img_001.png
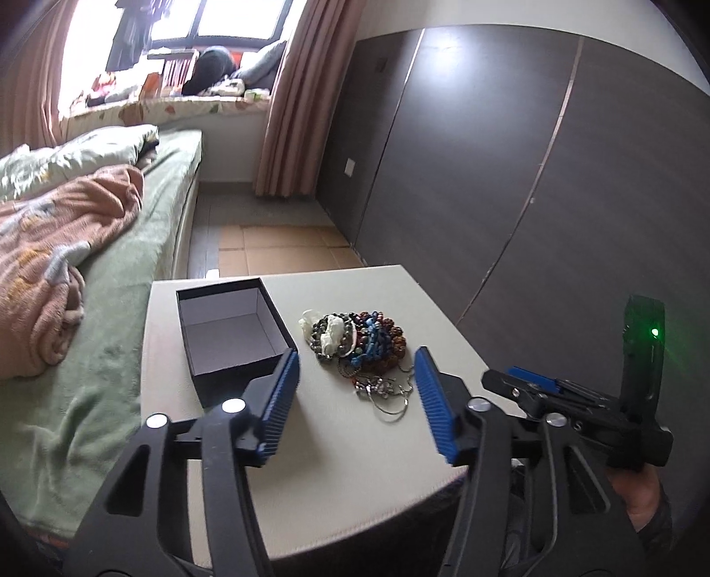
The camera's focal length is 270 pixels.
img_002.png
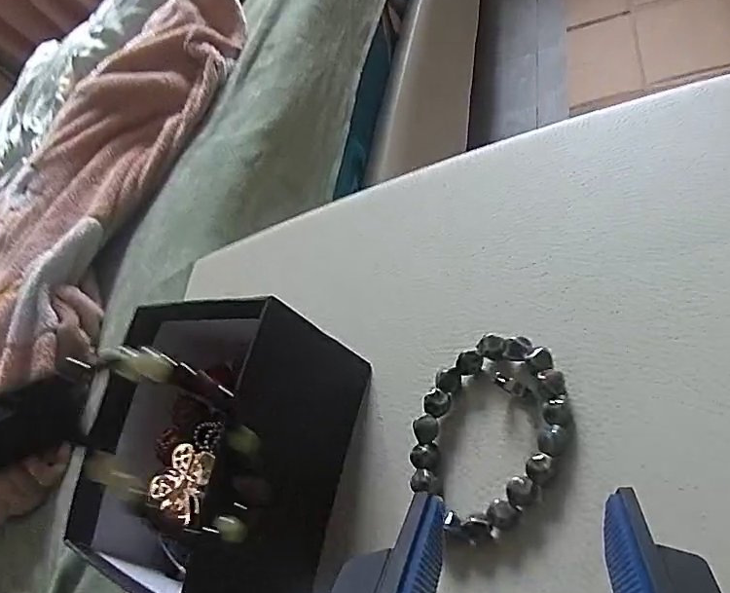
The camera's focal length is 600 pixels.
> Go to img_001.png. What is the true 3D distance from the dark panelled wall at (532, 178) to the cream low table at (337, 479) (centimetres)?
77 centimetres
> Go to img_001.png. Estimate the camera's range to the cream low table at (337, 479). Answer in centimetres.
21 centimetres
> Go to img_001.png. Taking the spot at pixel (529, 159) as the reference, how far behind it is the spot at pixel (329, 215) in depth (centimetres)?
114 centimetres
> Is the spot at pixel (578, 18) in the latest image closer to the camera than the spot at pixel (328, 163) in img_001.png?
yes
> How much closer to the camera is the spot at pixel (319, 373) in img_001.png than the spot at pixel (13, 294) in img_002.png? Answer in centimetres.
14 centimetres
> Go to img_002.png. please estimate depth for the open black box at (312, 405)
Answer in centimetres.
22 centimetres
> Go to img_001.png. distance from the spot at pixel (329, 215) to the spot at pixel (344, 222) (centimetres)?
22 centimetres
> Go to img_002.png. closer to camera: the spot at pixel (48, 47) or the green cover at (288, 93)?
the green cover at (288, 93)
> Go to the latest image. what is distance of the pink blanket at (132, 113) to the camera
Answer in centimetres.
56 centimetres
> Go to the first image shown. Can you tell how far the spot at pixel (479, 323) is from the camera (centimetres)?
78 centimetres
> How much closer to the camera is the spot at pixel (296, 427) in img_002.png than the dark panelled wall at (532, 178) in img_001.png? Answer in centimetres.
36 centimetres
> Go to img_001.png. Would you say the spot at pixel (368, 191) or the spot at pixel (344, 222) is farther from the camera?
the spot at pixel (344, 222)
